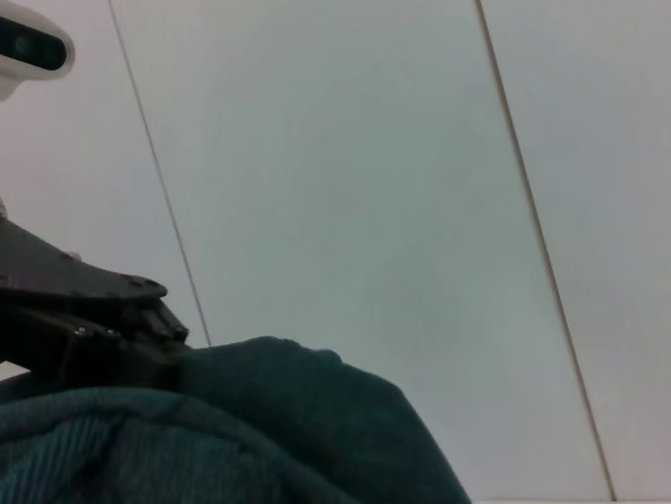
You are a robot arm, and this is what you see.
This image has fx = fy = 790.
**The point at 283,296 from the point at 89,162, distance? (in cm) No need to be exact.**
28 cm

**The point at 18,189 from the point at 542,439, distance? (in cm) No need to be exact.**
66 cm

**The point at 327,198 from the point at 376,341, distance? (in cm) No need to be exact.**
12 cm

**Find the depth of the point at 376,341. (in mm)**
606 mm

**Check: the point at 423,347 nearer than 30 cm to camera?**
no

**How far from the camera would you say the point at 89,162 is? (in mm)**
813 mm

